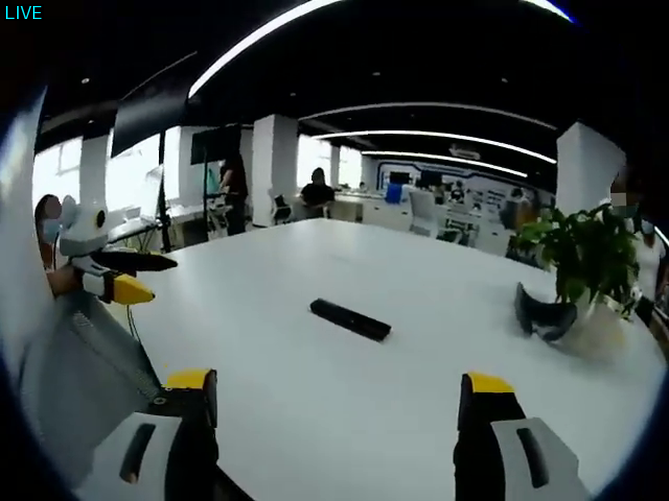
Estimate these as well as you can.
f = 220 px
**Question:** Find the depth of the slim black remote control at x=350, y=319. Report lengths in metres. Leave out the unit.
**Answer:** 0.360

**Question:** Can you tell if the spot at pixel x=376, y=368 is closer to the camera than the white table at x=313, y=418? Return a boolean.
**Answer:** false

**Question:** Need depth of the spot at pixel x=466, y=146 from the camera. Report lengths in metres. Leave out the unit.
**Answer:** 4.074

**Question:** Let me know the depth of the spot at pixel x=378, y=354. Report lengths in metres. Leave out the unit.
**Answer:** 0.301

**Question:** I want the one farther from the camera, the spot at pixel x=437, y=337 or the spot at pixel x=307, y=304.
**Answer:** spot at pixel x=307, y=304

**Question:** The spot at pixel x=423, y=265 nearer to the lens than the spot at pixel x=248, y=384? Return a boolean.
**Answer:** false

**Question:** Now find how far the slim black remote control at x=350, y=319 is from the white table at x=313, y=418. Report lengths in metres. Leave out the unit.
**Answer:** 0.185

